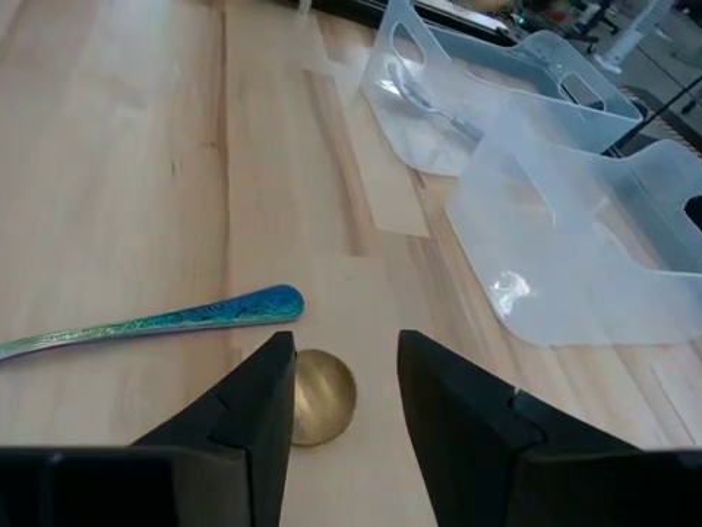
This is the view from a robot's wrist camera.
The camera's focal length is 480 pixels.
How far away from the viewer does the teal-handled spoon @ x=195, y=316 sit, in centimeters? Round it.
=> Approximately 21 centimeters.
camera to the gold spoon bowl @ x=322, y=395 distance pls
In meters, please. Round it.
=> Approximately 0.19 meters.
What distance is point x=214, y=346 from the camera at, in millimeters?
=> Approximately 205 millimeters.
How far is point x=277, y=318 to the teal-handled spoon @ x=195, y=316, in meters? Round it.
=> Approximately 0.04 meters.
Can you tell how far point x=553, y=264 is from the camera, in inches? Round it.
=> Approximately 11 inches.
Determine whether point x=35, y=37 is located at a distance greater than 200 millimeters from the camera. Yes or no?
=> Yes.
